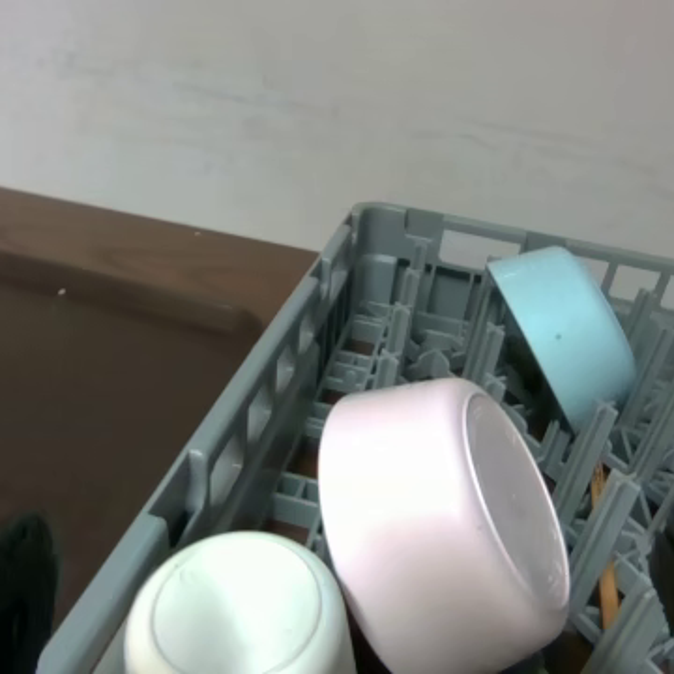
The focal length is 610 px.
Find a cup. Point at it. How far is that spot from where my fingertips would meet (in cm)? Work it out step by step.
Where the fingertips would meet: at (345, 557), depth: about 9.5 cm
Cup: at (229, 609), depth: about 16.4 cm
Ahead = object depth - fingertip depth = 16.4 - 9.5 = 6.9 cm
Right of the fingertips: about -3.1 cm
Down from the fingertips: about 3.9 cm
Straight-line distance = sqrt(ahead^2 + right^2 + down^2) = sqrt(6.9^2 + (-3.1)^2 + 3.9^2) = 8.5 cm
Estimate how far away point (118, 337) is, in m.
0.443
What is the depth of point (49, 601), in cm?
9.3
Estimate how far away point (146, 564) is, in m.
0.177
